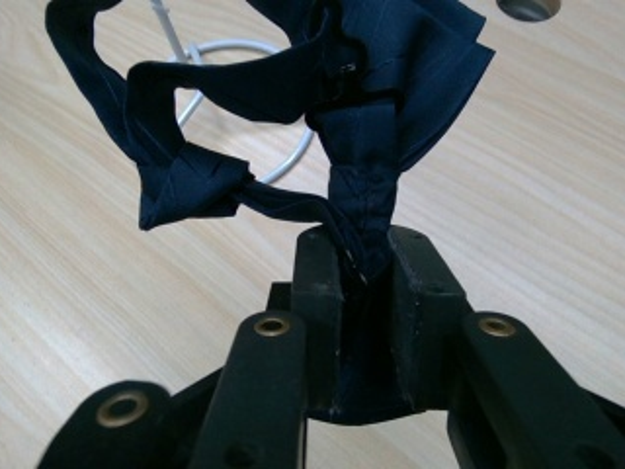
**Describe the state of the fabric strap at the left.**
Looped and knotted or bunched.

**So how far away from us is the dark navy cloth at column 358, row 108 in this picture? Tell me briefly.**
I'd estimate 87 mm.

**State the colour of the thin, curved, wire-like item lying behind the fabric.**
The thin curved item is white.

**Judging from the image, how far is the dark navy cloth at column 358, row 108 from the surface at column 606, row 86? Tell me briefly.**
They're about 290 mm apart.

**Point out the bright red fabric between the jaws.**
The fabric is dark navy, not red.

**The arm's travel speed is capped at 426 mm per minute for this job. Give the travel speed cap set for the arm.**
The arm's travel speed cap is 426 mm per minute.

